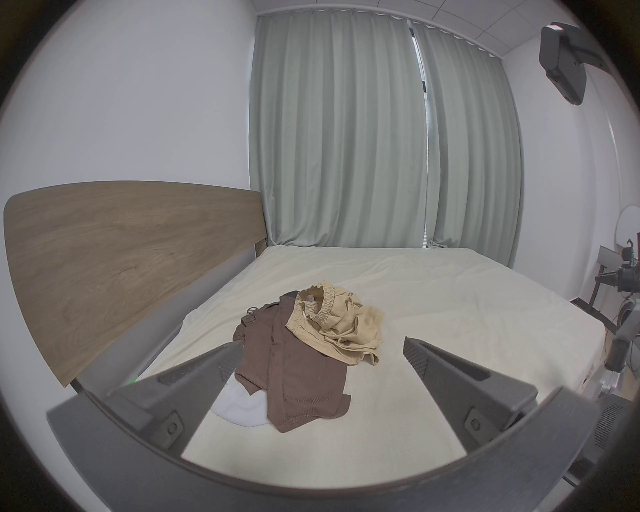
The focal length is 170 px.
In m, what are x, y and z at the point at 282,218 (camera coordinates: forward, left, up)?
(1.422, 0.319, 0.316)

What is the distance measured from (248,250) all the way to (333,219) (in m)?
0.730

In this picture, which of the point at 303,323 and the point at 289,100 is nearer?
the point at 303,323

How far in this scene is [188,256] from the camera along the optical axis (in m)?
0.565

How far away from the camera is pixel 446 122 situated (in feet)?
3.453

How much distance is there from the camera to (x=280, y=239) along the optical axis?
1.469 m

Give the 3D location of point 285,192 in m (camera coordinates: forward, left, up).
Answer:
(1.361, 0.282, 0.526)

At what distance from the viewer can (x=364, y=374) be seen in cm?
35.4

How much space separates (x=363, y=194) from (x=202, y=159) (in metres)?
1.175

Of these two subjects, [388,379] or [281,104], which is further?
[281,104]

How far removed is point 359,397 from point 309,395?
0.112m

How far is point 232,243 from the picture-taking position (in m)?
0.911

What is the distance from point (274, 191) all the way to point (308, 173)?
0.324m

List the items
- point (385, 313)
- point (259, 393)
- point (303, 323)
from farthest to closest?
point (385, 313), point (303, 323), point (259, 393)

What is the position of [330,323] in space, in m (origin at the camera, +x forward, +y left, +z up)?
(0.426, -0.026, -0.171)

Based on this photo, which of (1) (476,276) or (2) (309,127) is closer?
(1) (476,276)

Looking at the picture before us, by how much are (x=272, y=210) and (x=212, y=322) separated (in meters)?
1.101

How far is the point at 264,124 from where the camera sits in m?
1.143

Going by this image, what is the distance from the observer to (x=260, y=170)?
4.200 feet

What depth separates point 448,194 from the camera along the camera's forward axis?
1.269 meters

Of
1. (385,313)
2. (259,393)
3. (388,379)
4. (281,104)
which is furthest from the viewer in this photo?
(281,104)

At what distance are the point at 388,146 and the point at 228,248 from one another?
1405 millimetres

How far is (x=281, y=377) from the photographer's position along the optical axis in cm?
28.6
